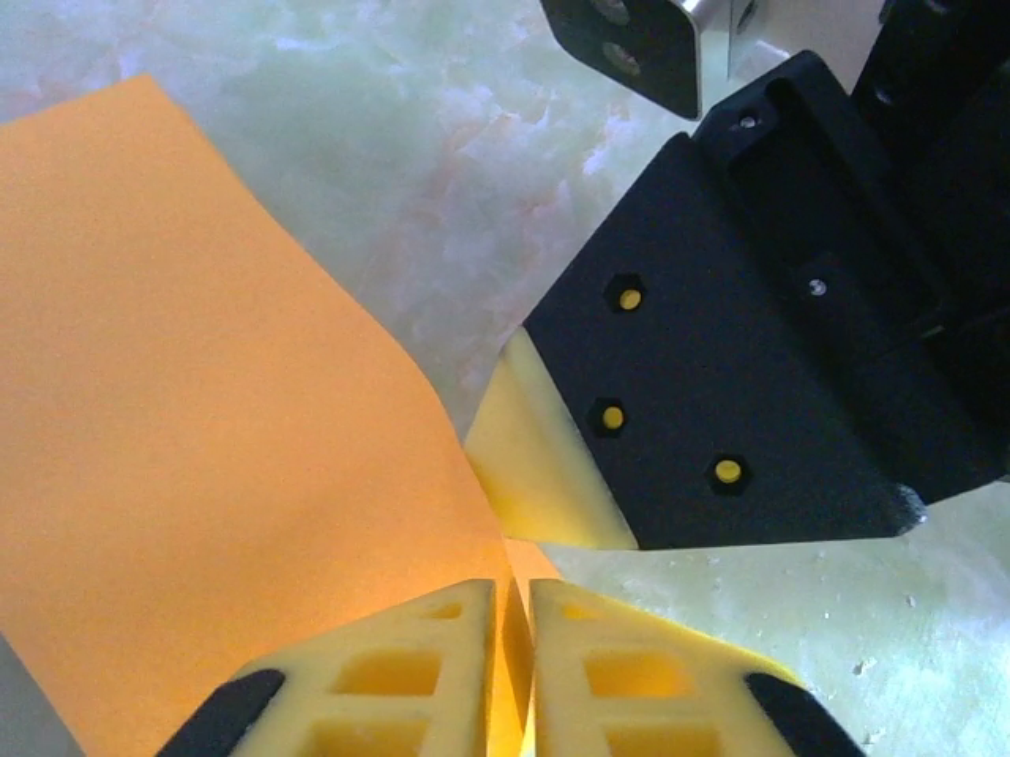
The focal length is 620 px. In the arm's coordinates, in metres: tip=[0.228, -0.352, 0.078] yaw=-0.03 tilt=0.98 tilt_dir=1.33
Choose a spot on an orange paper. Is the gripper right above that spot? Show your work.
Orange paper: at (237, 477)
Spot straight below the gripper: (434, 606)
Offset right in the image ~ -0.050 m
Offset up in the image ~ 0.027 m
Image right, in the arm's axes = (cos(yaw), sin(yaw)) = (cos(-0.03), sin(-0.03)) = (1.000, -0.030)
Image up, in the arm's axes = (-sin(yaw), cos(yaw)) = (0.030, 1.000)
Move = offset right * image right + offset up * image up = -0.050 * (1.000, -0.030) + 0.027 * (0.030, 1.000) = (-0.049, 0.029) m
Target = tip + move = (0.228, -0.352) + (-0.049, 0.029) = (0.179, -0.323) m
Distance to move = sqrt((-0.049)**2 + 0.029**2) = 0.057 m
Lined up (within 0.02 m)? 0.057 >= 0.02, so no
